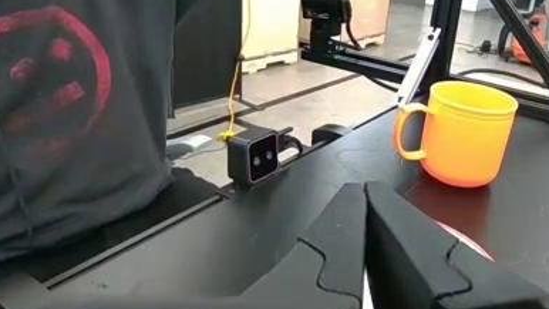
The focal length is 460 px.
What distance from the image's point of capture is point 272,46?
3.54m

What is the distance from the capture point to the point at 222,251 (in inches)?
14.75

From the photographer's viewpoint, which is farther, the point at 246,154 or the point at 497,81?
the point at 497,81

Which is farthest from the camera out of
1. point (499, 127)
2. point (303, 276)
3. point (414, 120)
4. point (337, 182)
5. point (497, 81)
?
point (497, 81)

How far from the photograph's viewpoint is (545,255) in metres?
0.37

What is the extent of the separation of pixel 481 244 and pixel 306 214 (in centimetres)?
15.4

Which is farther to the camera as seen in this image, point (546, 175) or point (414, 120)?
point (414, 120)

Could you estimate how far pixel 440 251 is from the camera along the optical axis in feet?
0.23

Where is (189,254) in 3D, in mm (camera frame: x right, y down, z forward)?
(-65, 77, 371)

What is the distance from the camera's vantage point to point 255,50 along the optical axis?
3455 mm

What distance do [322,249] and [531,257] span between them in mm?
372

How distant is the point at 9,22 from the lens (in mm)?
496

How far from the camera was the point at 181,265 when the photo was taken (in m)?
0.36

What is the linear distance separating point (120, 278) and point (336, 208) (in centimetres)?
29.5

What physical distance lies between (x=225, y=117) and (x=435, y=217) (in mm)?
2352

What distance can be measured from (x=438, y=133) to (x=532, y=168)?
0.16m

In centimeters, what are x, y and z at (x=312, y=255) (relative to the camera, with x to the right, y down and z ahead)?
(0.6, 1.5, 6.9)

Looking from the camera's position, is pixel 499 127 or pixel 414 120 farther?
pixel 414 120

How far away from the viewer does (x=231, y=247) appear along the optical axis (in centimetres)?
37.8

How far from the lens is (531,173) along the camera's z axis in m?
0.50

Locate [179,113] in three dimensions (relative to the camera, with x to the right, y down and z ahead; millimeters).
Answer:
(-525, -237, 2637)

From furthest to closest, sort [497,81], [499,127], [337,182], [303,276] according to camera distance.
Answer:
[497,81], [337,182], [499,127], [303,276]
